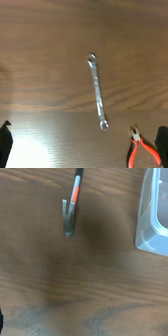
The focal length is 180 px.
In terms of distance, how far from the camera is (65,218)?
0.919 ft

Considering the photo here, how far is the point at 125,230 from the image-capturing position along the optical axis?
304mm

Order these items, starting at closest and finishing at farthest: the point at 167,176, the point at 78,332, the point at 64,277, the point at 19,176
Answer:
the point at 78,332, the point at 64,277, the point at 19,176, the point at 167,176

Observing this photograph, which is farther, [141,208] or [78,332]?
[141,208]

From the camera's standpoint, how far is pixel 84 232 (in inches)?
11.71

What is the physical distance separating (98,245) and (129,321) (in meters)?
0.125

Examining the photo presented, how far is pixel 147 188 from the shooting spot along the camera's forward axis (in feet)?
0.898

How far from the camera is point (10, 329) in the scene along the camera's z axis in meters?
0.249

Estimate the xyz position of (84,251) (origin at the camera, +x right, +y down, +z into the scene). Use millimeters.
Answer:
(2, -1, 288)

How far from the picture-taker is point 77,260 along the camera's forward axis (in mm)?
283

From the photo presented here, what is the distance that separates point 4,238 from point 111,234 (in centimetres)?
16.6

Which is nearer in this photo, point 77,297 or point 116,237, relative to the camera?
point 77,297

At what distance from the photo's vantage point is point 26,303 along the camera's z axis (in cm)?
26.0

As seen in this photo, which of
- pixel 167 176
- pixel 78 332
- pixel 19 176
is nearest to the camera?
pixel 78 332

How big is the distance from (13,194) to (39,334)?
22.1 centimetres

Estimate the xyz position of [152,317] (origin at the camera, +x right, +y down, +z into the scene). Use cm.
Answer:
(10.3, 9.8, 26.5)

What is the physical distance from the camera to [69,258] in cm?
28.3

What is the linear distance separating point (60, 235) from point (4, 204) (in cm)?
10.4

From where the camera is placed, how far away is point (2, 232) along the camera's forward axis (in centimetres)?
28.7

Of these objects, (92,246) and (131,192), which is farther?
(131,192)

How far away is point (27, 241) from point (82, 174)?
15.7 centimetres

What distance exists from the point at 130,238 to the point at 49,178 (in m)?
0.177

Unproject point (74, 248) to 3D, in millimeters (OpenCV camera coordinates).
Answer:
(-14, -5, 288)
